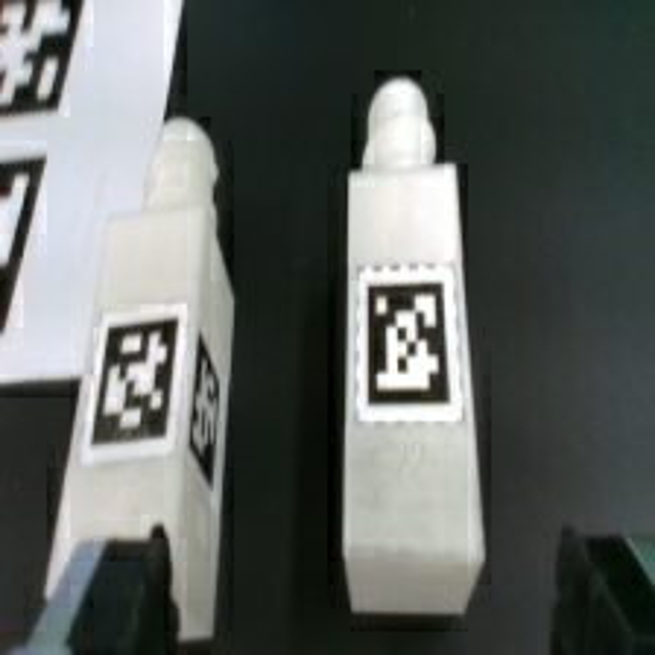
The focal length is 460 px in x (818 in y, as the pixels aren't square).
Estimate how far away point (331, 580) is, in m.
0.131
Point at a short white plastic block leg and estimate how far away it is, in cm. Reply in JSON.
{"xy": [413, 516], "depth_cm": 10.3}
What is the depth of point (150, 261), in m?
0.133
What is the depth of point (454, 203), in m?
0.128
